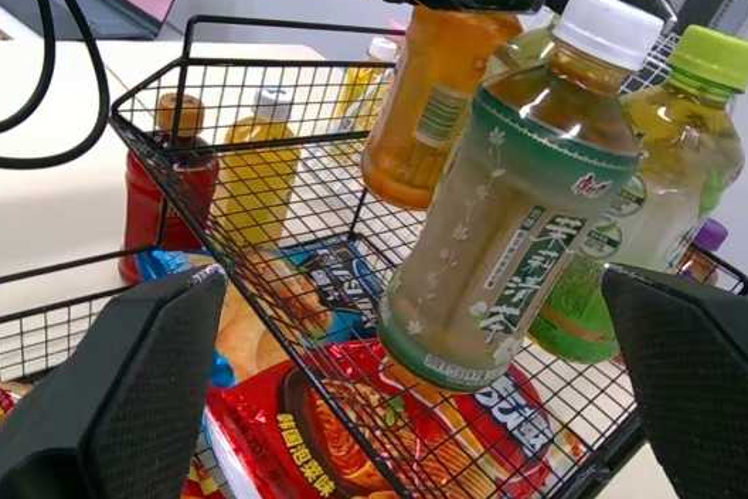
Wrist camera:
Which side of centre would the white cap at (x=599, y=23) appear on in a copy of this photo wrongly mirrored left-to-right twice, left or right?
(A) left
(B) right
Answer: B
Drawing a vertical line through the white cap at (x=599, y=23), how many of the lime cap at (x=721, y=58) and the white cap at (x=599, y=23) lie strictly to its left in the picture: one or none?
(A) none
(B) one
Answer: A
